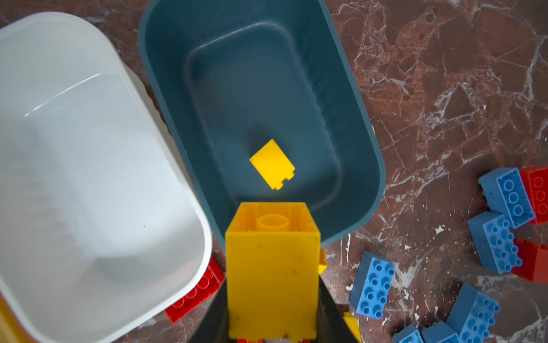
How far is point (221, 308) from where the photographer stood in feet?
0.234

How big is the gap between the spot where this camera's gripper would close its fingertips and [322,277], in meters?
0.176

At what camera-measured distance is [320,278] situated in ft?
0.292

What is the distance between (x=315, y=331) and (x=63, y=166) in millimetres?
291

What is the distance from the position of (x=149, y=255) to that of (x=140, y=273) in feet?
0.065

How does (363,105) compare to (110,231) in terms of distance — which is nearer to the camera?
(363,105)

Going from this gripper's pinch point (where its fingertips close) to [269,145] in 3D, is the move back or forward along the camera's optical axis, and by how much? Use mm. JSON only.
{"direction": "forward", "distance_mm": 104}

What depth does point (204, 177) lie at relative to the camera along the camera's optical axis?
0.589ft

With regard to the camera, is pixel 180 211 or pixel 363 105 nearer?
pixel 363 105

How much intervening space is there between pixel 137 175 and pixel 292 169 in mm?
176

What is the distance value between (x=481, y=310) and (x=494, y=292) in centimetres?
4.9

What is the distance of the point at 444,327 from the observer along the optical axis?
0.788 feet

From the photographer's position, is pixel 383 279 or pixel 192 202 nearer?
pixel 192 202

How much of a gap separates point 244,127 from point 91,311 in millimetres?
225

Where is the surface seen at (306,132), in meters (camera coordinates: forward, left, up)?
(0.233, -0.041, 0.043)

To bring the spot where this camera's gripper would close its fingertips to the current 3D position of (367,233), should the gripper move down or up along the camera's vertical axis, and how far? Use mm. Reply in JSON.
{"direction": "down", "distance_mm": 24}

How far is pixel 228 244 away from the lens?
0.069 metres

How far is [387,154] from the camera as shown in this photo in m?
0.247

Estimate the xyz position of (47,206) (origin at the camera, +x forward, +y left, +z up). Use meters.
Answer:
(0.201, 0.237, -0.035)

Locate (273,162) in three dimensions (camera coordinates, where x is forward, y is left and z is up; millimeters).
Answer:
(199, 0, 8)

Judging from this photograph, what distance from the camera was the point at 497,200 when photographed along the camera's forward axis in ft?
0.792

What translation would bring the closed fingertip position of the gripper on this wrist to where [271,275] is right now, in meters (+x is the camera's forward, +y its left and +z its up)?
(-0.024, 0.000, 0.015)

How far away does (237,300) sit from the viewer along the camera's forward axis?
7.1 cm

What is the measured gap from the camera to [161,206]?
220mm

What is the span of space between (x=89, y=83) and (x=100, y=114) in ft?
0.107
